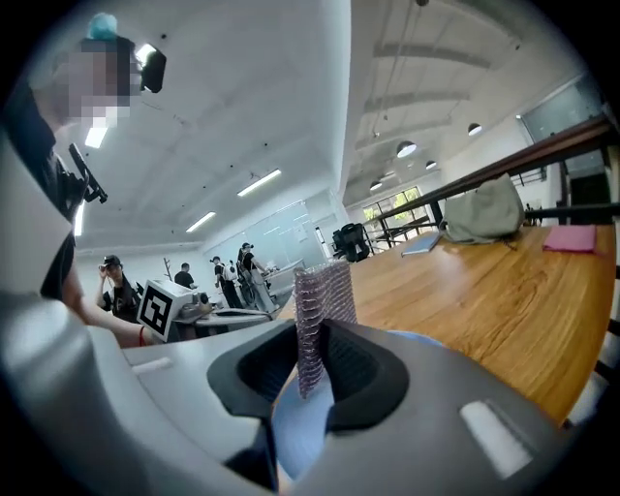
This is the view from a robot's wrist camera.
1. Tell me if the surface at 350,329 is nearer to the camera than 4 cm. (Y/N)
N.
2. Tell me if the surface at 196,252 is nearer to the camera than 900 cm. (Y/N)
Y.
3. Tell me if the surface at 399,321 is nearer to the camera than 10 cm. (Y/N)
N.
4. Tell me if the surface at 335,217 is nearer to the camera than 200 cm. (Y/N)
N.
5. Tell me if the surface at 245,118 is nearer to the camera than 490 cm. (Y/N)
Y.
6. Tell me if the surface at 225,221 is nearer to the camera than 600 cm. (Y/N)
Y.
